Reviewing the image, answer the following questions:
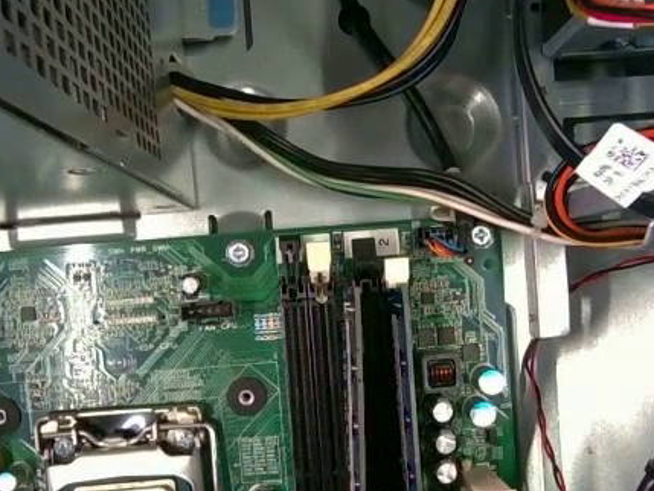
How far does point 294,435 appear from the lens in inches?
6.96

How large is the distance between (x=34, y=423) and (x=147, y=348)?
0.135 feet

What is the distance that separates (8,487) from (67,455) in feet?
0.06

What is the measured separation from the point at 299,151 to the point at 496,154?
0.215 ft

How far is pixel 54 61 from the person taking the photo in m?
0.09

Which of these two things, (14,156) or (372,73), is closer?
(14,156)

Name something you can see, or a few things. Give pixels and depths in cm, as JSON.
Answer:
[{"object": "stick", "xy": [406, 426], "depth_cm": 16.0}]

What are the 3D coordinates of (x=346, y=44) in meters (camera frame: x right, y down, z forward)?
(0.006, -0.063, 0.197)

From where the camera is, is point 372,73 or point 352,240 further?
point 372,73

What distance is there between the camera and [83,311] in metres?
0.18

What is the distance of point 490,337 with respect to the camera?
0.598 ft

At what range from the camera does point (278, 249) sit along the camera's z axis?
0.598ft

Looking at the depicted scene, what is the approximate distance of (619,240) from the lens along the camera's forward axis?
16.2 centimetres

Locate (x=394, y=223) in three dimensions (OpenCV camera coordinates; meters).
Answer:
(0.021, -0.007, 0.188)

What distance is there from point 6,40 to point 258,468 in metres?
0.14

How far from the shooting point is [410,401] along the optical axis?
163mm

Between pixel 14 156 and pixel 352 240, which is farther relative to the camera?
pixel 352 240

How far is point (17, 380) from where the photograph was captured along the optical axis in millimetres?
180
